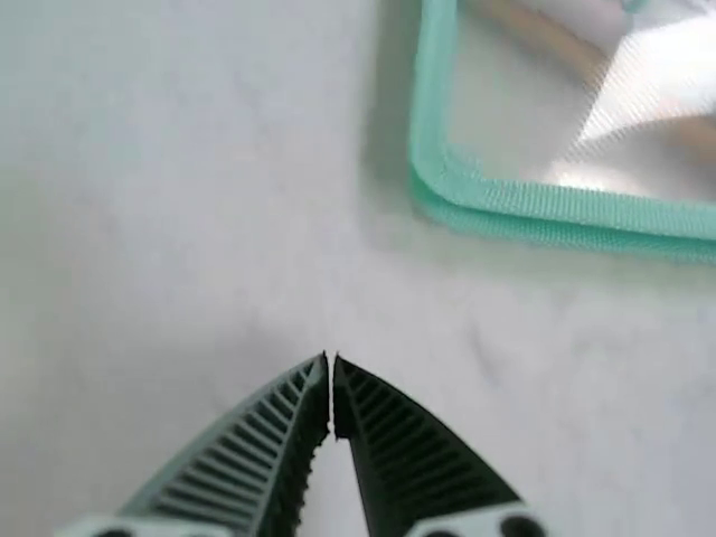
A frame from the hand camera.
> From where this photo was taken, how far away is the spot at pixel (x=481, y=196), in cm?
17.0 centimeters
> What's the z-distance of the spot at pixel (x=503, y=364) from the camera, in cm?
17.0 centimeters
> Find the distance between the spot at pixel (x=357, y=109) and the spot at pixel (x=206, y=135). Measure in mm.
56 millimeters
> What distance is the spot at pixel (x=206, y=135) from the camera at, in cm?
18.3 centimeters
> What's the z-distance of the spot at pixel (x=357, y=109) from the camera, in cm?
18.4 centimeters
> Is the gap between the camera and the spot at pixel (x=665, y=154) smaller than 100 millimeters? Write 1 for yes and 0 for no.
0
